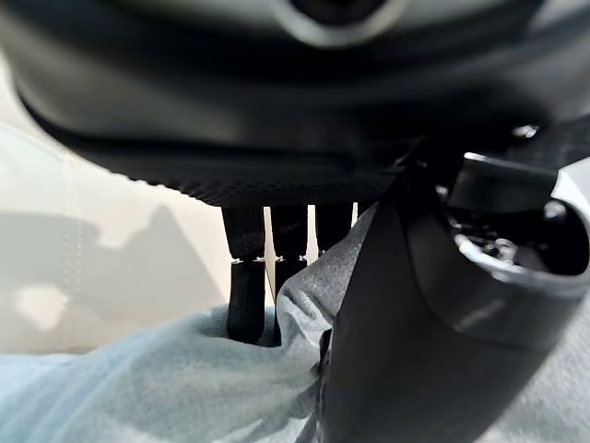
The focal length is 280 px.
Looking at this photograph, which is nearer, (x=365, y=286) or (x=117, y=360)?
(x=365, y=286)

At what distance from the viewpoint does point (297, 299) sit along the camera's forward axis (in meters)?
0.092

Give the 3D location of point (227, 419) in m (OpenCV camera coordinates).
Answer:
(-0.025, 0.056, 0.085)

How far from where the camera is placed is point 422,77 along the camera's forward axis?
0.145 ft

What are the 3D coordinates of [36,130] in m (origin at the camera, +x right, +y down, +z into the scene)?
(-0.169, -0.063, 0.172)

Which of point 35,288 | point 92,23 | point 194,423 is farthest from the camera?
point 35,288

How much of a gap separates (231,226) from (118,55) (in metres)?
0.078

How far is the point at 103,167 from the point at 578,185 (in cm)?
16.4

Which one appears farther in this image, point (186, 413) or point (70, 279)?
point (70, 279)

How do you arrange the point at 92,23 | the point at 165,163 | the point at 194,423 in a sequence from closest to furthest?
the point at 92,23, the point at 165,163, the point at 194,423

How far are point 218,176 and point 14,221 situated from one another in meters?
0.165

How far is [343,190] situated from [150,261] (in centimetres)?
19.7

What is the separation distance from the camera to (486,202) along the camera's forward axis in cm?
5.1

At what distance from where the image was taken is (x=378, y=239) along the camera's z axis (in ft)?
0.210

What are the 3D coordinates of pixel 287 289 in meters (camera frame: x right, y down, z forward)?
(-0.007, 0.020, 0.098)

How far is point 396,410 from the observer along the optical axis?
66mm

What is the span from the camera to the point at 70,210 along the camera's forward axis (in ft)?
0.586

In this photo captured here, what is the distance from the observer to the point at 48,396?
10.5cm

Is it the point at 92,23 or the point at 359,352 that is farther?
the point at 359,352

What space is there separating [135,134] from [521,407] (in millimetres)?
122

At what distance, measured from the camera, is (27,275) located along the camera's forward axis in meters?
0.153

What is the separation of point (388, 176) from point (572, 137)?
34 millimetres

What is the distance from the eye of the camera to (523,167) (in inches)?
1.90
